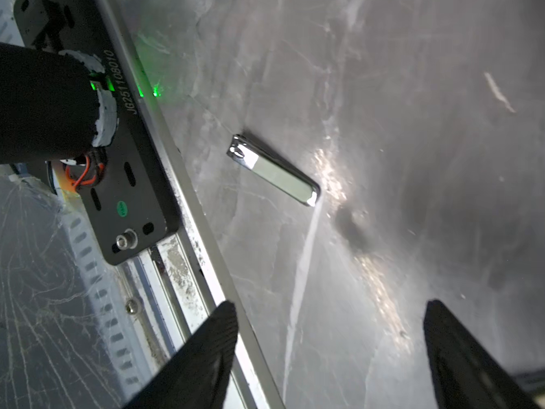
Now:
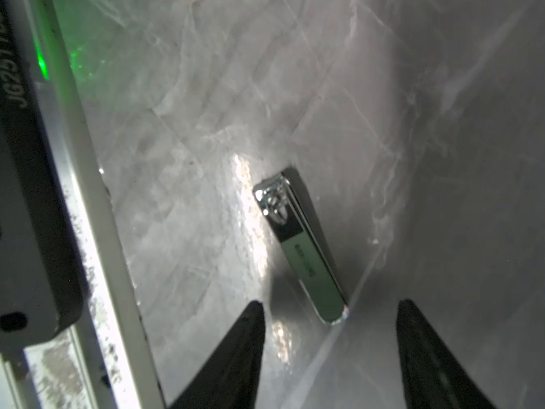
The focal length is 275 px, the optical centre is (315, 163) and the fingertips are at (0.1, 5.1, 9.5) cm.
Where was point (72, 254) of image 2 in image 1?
[168, 190]
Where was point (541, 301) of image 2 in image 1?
[470, 149]
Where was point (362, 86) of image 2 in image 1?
[294, 32]
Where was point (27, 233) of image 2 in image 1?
[145, 178]
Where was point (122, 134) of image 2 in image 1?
[179, 114]
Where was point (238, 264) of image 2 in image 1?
[250, 176]
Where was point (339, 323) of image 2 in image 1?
[318, 203]
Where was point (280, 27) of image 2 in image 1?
[240, 17]
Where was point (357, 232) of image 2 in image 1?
[315, 134]
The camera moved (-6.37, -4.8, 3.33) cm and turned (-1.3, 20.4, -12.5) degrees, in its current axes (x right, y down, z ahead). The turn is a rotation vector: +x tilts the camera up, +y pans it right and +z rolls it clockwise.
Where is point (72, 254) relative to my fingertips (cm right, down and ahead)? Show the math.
Match in image 1: (168, 190)
Lens distortion: small
Corrected for the turn = (168, 190) rotated by (1.3, -20.4, 12.5) degrees = (2, 135)
Shift in y = 135 - 254 = -119 px
Pixels from centre = 135 - 163 = -28 px
Depth = (focal length · move down - pixels from centre · move ahead) / shift = (275 · (-4.8) - (-28) · 3.33) / (-119) = (-1320 - (-93.24)) / (-119) = -1226.76 / (-119) = 10.3 cm
Right of the camera ≈ -9.1 cm
Down from the camera ≈ 3.2 cm
Offset = (right, down, depth) - fingertips = (-9.1, 3.2, 10.3) - (0.1, 5.1, 9.5) = (-9.2, -1.9, 0.8) cm
If I closed now, would that point be between the fingertips? no
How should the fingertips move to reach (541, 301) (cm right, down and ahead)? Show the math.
Match in image 1: (470, 149)
Lens distortion: small
Corrected for the turn = (470, 149) rotated by (1.3, -20.4, 12.5) degrees = (359, 165)
Shift in x = 359 - 541 = -182 px
Pixels from centre = 359 - 315 = 44 px
Depth = (focal length · move right - pixels from centre · move ahead) / shift = (275 · (-6.37) - 44 · 3.33) / (-182) = (-1751.75 - 146.52) / (-182) = -1898.27 / (-182) = 10.4 cm
Right of the camera ≈ 8.6 cm
Down from the camera ≈ 4.9 cm
Offset = (right, down, depth) - fingertips = (8.6, 4.9, 10.4) - (0.1, 5.1, 9.5) = (8.5, -0.2, 0.9) cm
If I closed now, would that point be between the fingertips? no
